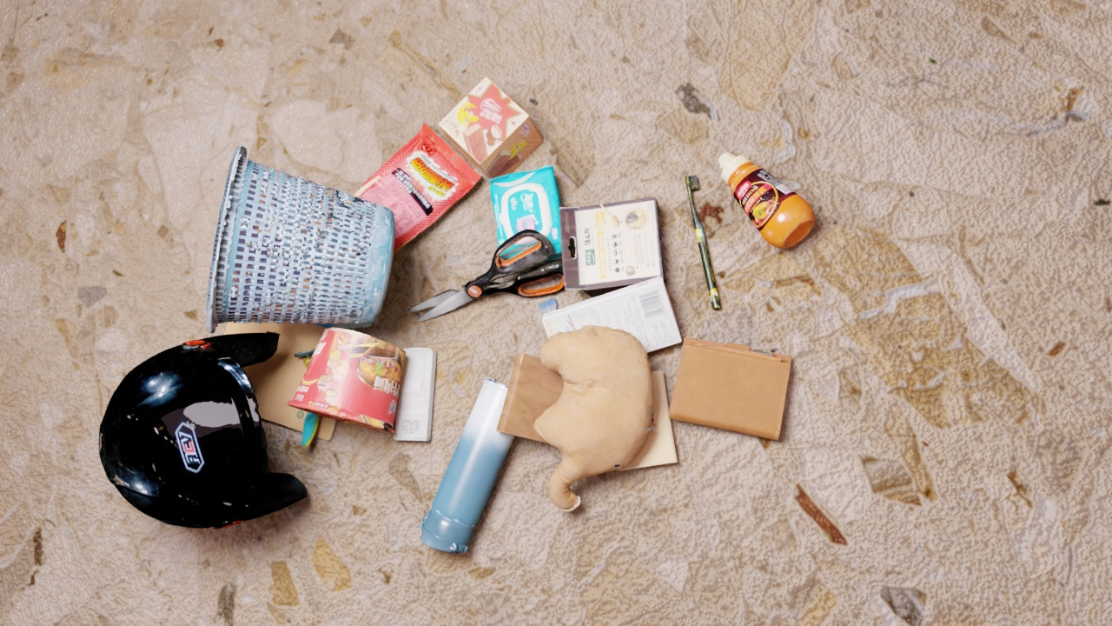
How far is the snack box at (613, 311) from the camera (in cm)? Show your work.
Edge pixels: (548, 336), (669, 299)
Real span across the line of sight ≈ 15.8 cm
Apparent span = √((669 - 548)² + (336 - 299)²) = 127 px
Focal length ≈ 800 px
Distance from the camera = focal length · real span / apparent span = 800 · 15.8 / 127 = 99.5 cm
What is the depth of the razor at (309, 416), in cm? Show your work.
Edge pixels: (303, 350), (311, 445)
Real span across the line of sight ≈ 12.8 cm
Apparent span = √((311 - 303)² + (445 - 350)²) = 95 px
Distance from the camera = focal length · real span / apparent span = 800 · 12.8 / 95 = 107.8 cm
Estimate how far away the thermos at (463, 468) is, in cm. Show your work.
Edge pixels: (506, 385), (438, 550)
Real span across the line of sight ≈ 22.3 cm
Apparent span = √((506 - 438)² + (550 - 385)²) = 178 px
Distance from the camera = focal length · real span / apparent span = 800 · 22.3 / 178 = 100.2 cm
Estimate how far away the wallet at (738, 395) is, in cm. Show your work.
Edge pixels: (675, 376), (786, 400)
Real span across the line of sight ≈ 13.6 cm
Apparent span = √((786 - 675)² + (400 - 376)²) = 114 px
Distance from the camera = focal length · real span / apparent span = 800 · 13.6 / 114 = 95.4 cm
